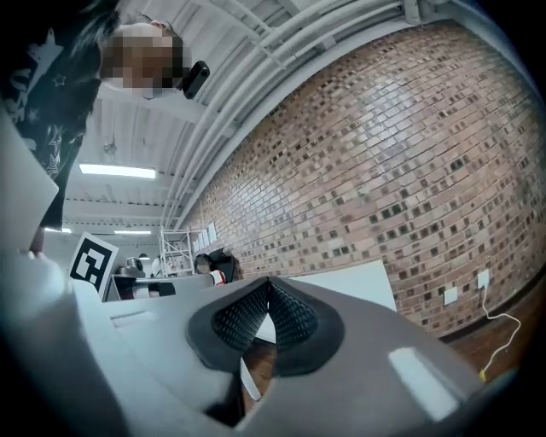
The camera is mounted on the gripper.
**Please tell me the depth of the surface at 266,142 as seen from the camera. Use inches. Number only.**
43.8

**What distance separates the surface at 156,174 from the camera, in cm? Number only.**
187.1

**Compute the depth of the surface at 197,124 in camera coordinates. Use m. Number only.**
1.120

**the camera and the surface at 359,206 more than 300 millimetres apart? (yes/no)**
Yes

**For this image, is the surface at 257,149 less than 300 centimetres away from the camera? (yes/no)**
Yes

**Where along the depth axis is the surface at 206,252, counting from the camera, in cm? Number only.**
185.8

